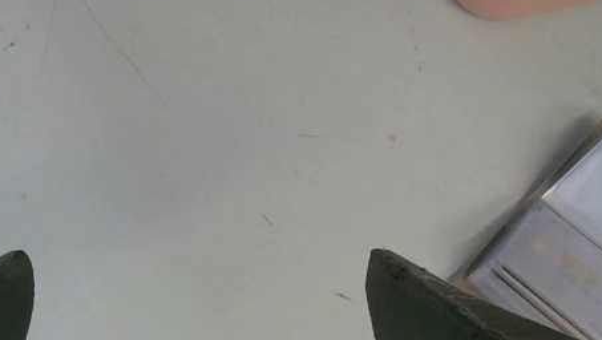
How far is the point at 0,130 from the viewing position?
0.395m

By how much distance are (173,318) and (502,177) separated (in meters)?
0.241

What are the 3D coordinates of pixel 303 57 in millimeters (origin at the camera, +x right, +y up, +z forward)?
(0, 82, 428)

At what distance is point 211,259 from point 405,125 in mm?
165

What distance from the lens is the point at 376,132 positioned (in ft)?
1.363

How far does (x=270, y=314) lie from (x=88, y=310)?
123 mm

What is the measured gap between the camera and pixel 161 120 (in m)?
0.407

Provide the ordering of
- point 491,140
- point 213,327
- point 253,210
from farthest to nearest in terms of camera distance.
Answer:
point 491,140 > point 253,210 > point 213,327

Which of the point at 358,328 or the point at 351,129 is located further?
the point at 351,129

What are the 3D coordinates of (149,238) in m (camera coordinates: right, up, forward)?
(-0.105, -0.047, 0.382)

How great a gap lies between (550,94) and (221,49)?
0.767 ft

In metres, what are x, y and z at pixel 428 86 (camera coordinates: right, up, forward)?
(0.088, 0.058, 0.427)

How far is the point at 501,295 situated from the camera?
0.368 meters

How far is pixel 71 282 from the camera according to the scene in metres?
0.369

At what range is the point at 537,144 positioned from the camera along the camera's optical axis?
0.421 metres

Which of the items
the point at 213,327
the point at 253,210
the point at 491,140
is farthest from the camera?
the point at 491,140

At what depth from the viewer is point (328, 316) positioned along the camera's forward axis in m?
0.376

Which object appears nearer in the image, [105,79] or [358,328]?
[358,328]

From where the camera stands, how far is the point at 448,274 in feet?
1.281

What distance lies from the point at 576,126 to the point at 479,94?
67 mm

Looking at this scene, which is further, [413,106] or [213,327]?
[413,106]

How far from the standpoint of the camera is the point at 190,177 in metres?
0.397

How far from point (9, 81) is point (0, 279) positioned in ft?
1.134
